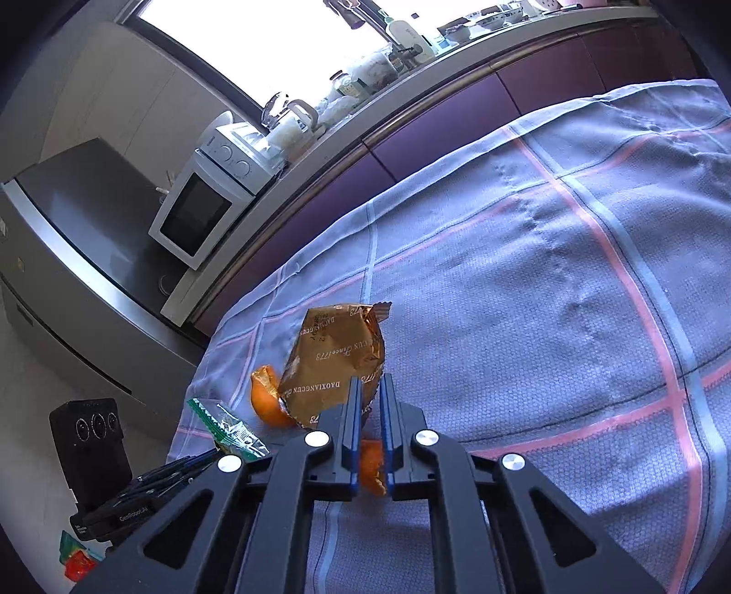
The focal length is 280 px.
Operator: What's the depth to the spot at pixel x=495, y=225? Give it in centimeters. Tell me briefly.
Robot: About 16.1 cm from the camera.
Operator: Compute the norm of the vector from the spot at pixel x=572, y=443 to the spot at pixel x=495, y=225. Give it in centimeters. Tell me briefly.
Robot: Straight line: 13.7 cm.
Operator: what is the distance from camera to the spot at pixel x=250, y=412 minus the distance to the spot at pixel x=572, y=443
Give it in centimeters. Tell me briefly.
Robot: By about 16.3 cm.
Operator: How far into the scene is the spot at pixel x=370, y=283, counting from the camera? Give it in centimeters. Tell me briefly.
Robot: 22.4 cm, roughly.
